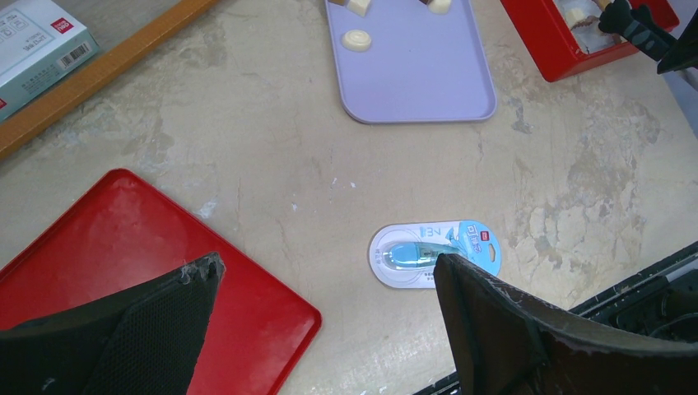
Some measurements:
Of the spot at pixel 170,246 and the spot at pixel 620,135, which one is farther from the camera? spot at pixel 620,135
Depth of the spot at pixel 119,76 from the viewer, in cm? 36.0
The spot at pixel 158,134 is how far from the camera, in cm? 35.7
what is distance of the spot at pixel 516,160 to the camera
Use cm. 47.7
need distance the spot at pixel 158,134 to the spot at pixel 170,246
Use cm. 11.6
